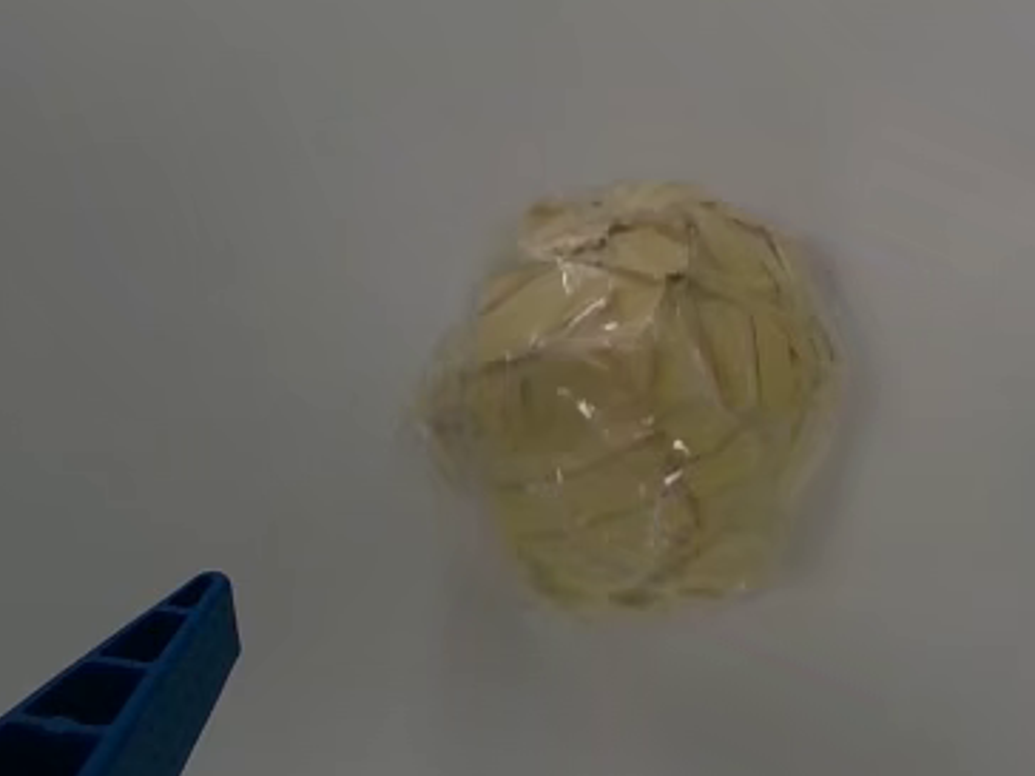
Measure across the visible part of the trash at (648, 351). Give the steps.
Real size ≈ 6.3 cm
Endpoints: (555, 600), (706, 198)
Size in the image = √((706 - 555)² + (600 - 198)²) = 429 px
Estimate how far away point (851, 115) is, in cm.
21.1
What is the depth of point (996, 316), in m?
0.205
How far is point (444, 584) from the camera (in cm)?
20.6
